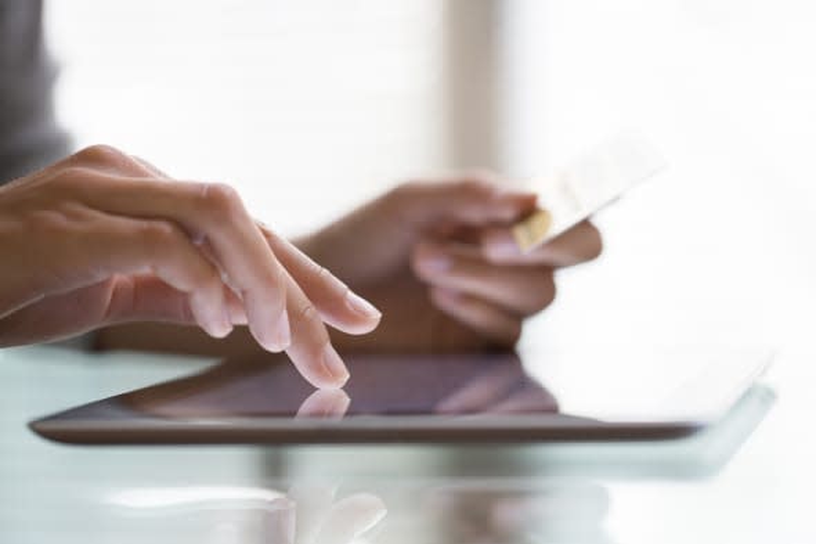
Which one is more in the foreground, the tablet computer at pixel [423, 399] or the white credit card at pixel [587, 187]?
tablet computer

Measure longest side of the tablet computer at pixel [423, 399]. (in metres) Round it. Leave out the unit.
0.25

